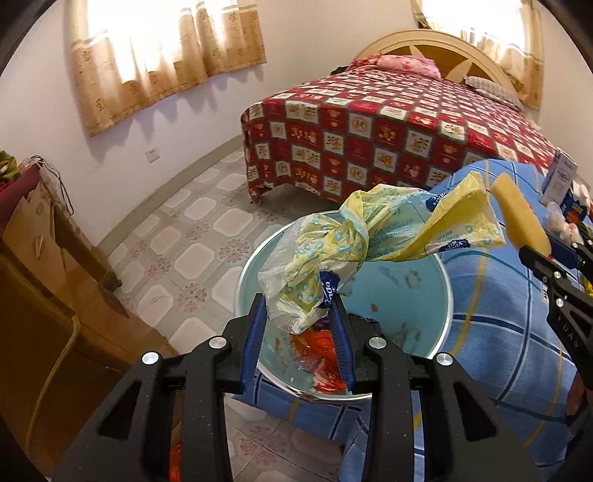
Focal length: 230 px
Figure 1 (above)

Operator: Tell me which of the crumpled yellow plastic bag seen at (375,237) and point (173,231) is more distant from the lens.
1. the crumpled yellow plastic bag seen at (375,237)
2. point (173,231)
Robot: 2
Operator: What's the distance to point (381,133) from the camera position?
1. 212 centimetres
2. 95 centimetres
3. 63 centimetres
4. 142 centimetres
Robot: 3
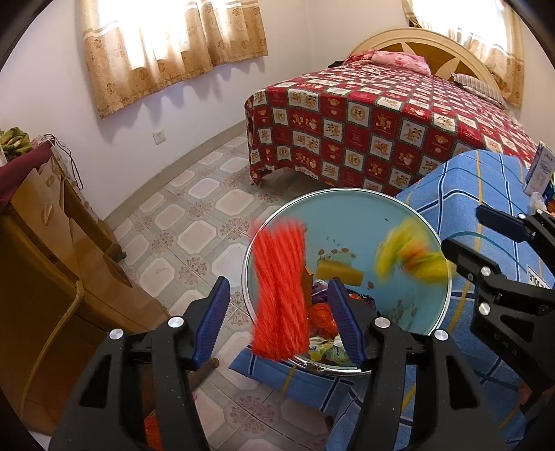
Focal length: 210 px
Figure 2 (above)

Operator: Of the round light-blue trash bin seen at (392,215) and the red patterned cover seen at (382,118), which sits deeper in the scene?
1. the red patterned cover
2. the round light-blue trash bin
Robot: 1
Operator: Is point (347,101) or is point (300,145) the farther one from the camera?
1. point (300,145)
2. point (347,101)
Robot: 1
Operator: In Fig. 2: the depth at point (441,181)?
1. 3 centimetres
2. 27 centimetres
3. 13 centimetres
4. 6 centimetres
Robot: 2
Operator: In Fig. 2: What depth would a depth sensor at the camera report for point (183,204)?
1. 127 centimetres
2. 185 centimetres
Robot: 1
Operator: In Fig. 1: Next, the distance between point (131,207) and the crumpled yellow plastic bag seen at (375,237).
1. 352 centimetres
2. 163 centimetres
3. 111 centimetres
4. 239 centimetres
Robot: 2
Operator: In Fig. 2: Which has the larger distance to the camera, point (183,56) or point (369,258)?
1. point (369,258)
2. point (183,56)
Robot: 2
